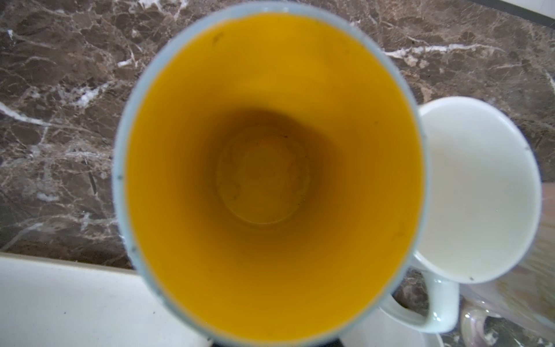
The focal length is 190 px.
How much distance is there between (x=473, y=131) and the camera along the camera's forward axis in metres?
0.101

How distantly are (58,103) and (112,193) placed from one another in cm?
7.7

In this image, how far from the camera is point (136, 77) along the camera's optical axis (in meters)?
0.160

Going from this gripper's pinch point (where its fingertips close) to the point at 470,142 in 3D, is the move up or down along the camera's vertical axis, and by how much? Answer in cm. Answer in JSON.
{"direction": "up", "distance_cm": 6.5}

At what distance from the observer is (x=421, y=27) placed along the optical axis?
19.5 centimetres

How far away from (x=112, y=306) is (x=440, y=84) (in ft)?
1.109

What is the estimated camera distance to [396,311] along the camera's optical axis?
13.3cm

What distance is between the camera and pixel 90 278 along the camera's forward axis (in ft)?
0.469

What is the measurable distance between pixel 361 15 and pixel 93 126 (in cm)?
25.4

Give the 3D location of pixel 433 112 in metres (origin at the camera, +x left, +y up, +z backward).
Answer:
(-0.074, 0.026, -0.092)

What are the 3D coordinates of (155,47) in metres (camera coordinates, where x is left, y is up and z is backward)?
(0.103, 0.098, -0.163)

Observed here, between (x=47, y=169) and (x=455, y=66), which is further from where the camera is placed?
(x=455, y=66)

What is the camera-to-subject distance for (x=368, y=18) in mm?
188

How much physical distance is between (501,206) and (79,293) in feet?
0.900

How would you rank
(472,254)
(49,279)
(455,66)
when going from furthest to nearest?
(455,66) > (49,279) > (472,254)

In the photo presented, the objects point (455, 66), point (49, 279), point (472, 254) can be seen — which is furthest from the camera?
point (455, 66)

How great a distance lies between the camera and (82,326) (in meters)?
0.141

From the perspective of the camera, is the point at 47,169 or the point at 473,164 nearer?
the point at 473,164

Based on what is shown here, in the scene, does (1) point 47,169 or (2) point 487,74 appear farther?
(2) point 487,74

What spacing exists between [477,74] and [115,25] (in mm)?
344

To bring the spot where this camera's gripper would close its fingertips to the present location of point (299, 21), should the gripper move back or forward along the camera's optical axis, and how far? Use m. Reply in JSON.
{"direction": "back", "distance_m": 0.041}

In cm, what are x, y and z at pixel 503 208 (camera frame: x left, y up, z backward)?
(-11.8, -1.8, -10.1)

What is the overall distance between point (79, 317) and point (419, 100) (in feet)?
1.084

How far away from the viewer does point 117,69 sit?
15.9 centimetres

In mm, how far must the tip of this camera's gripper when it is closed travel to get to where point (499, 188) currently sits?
127

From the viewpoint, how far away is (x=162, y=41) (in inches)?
6.47

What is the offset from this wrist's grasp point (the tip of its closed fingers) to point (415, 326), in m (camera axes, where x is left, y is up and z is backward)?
(-0.081, -0.033, -0.017)
